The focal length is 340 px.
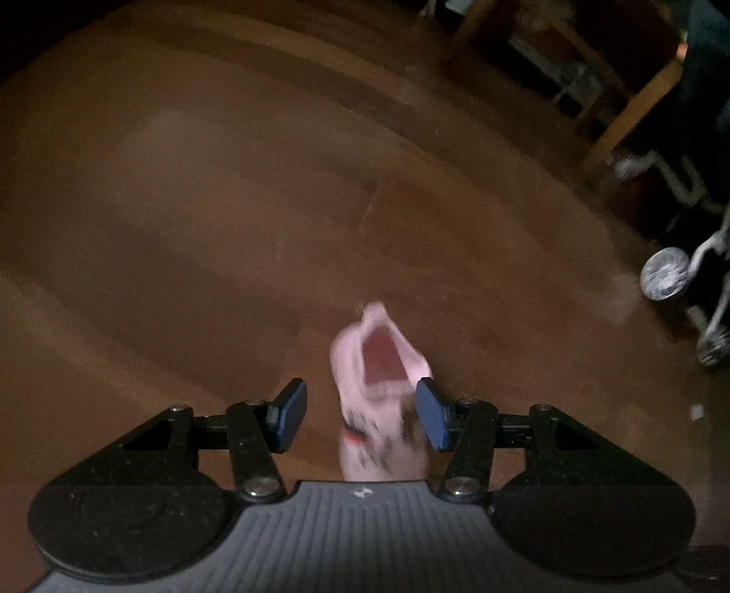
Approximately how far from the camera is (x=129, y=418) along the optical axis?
0.176 m

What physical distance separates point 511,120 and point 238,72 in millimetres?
499

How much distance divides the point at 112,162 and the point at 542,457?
1.183 feet

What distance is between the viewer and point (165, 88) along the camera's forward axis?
0.289 meters

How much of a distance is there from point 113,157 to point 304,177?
0.626 feet

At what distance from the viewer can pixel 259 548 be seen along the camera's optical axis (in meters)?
0.046

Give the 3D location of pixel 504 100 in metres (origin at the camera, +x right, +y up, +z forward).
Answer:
(0.307, 0.443, 0.592)

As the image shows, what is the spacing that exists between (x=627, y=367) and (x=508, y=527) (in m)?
0.511

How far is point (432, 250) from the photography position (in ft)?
1.064

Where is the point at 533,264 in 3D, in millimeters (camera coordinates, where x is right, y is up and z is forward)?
(210, 53, 381)

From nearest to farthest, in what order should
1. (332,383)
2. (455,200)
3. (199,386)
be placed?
1. (199,386)
2. (332,383)
3. (455,200)

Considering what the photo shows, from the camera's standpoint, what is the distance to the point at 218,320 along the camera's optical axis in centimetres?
22.5

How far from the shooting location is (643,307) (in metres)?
0.491

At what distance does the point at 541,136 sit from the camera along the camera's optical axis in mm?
580

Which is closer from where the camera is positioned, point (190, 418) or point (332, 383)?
point (190, 418)

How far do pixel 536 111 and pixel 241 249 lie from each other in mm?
776

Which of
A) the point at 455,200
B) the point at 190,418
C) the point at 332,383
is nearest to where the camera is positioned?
the point at 190,418

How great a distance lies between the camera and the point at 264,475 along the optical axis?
0.067 metres

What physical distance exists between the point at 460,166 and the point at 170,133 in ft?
1.125

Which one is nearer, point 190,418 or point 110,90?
point 190,418

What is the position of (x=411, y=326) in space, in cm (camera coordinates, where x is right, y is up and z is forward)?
(4.2, -1.6, 28.3)

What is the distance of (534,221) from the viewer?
42.2 centimetres

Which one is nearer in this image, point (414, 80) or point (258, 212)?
point (258, 212)
